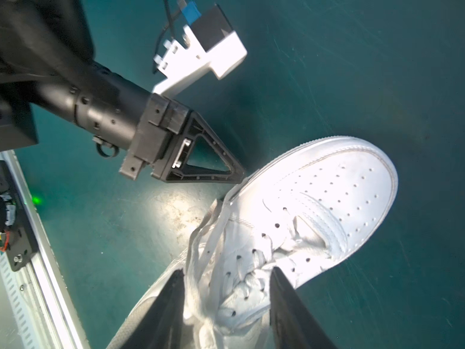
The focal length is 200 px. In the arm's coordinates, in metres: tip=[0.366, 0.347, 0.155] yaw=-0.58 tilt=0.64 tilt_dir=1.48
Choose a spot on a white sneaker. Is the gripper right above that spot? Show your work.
White sneaker: at (301, 214)
Where the gripper would land: (248, 239)
Offset right in the image ≈ 0.039 m
Offset up in the image ≈ 0.019 m
Image right, in the arm's axes = (cos(yaw), sin(yaw)) = (cos(-0.58), sin(-0.58)) = (0.836, -0.548)
Image up, in the arm's axes = (-sin(yaw), cos(yaw)) = (0.548, 0.836)
Move = offset right * image right + offset up * image up = 0.039 * (0.836, -0.548) + 0.019 * (0.548, 0.836) = (0.043, -0.005) m
Goal = tip + move = (0.366, 0.347) + (0.043, -0.005) = (0.409, 0.342) m
Length of the move = sqrt(0.043^2 + (-0.005)^2) = 0.043 m
Lined up (within 0.02 m)? 0.043 >= 0.02, so no
